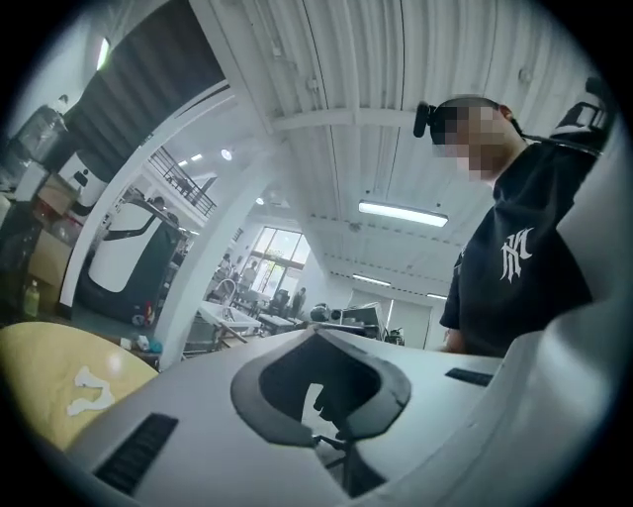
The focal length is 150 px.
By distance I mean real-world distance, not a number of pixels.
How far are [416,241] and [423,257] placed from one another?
2.663ft

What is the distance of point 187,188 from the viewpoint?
4889 millimetres

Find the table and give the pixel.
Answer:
[39, 360]

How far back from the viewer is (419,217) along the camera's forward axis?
163.9 cm

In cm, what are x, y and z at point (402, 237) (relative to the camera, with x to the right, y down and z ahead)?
(157.1, -33.0, 253.5)

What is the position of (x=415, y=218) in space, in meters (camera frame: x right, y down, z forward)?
(1.264, -0.469, 1.681)

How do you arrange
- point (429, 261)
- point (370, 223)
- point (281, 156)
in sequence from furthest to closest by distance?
point (429, 261)
point (370, 223)
point (281, 156)

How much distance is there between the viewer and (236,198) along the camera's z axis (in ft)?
4.14

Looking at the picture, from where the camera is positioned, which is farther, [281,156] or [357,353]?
[281,156]

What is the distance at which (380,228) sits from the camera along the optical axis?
263.0cm

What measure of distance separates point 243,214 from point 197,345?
1.50 meters

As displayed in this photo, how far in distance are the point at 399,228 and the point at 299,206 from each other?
5.857 feet

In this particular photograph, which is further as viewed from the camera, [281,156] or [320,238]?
[320,238]

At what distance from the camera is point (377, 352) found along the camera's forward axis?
0.231ft

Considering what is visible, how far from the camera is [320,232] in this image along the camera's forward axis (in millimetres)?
3487

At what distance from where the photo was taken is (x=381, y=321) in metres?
0.24

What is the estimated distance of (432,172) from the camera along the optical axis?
1.35 meters

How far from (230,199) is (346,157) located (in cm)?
140.9
